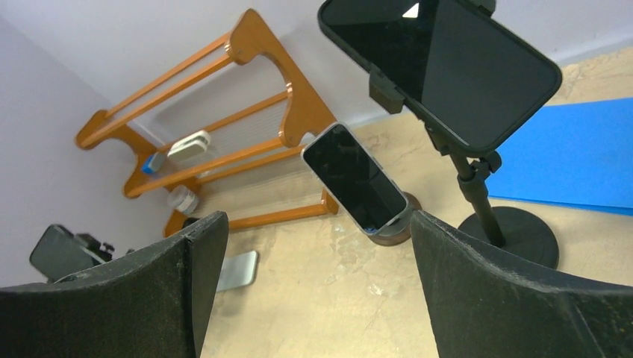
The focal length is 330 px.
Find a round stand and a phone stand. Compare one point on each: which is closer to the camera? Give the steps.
Round stand: pixel (394, 234), depth ≈ 46.8 cm
Phone stand: pixel (519, 227), depth ≈ 37.3 cm
Comparison: 37.3 < 46.8
Closer: phone stand
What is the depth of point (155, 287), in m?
0.085
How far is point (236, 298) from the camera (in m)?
0.583
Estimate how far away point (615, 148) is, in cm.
36.9
